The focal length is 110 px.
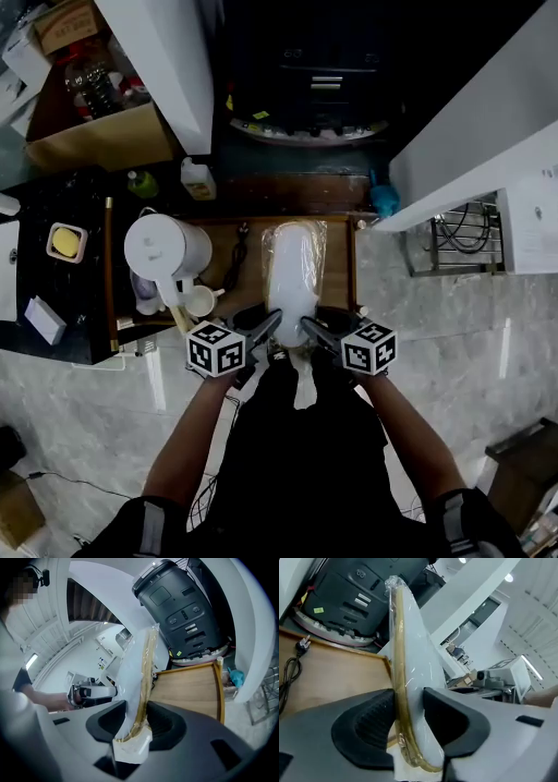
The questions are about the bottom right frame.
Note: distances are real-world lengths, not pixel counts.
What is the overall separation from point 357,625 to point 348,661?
548mm

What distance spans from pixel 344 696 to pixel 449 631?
2.507 ft

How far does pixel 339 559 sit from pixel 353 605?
0.30 m

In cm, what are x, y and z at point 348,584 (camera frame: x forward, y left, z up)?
(40.6, 40.2, 46.0)

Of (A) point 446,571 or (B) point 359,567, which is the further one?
(A) point 446,571

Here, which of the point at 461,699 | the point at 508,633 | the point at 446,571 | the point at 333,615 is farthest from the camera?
the point at 446,571

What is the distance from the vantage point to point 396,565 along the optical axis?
0.45 m

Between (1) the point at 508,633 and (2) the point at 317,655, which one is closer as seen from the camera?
(2) the point at 317,655

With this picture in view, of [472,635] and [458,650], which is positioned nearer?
[458,650]

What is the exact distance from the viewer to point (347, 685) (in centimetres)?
25.4

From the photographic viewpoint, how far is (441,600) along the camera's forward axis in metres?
0.65

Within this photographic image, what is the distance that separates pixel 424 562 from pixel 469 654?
5.36 m

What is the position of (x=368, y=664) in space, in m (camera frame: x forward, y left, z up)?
(0.355, 0.173, 0.015)

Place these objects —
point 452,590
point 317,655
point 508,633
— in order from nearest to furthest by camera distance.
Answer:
point 317,655 < point 452,590 < point 508,633

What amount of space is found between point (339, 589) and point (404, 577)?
0.44 m

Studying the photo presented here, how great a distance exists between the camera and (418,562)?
0.50m

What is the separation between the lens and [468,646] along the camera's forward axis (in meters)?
5.27

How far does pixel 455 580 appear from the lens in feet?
1.95

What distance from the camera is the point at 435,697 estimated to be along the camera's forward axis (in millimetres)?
107

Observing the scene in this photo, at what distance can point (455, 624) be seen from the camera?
0.73 m

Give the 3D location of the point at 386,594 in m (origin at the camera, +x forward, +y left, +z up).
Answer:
(0.596, 0.222, 0.510)

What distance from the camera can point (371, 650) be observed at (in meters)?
1.01

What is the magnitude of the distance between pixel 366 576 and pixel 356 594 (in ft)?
0.44
